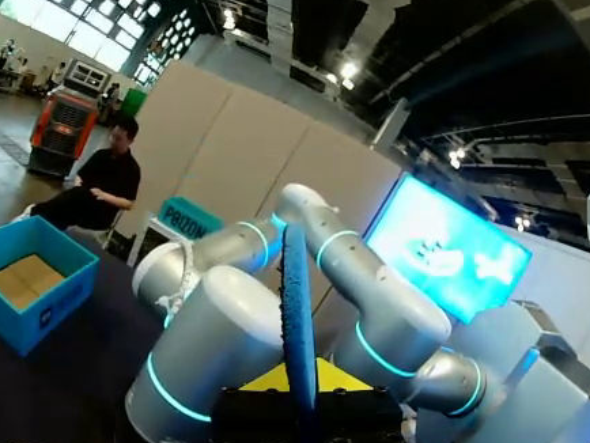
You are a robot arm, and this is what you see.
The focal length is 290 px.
<question>What's the camera depth reading for the surface at (132, 97)? Report lengths in metres. Reply in plain English.</question>
<answer>The distance from the camera to the surface at (132, 97) comes out to 4.29 m.</answer>
<question>Looking at this photo, is the surface at (336, 339) or the surface at (543, 165) farther from where the picture was taken? Reply in plain English.</question>
<answer>Of the surface at (336, 339) and the surface at (543, 165), the one with the larger depth is the surface at (543, 165).</answer>
<question>Where along the depth axis is the surface at (370, 84), counting from the camera? Report lengths in metres. Reply in plain English.</question>
<answer>The camera depth at the surface at (370, 84) is 6.02 m.</answer>
<question>From where the camera sits, does the surface at (336, 171) lie nearer than the surface at (450, 272)?</question>
<answer>no</answer>
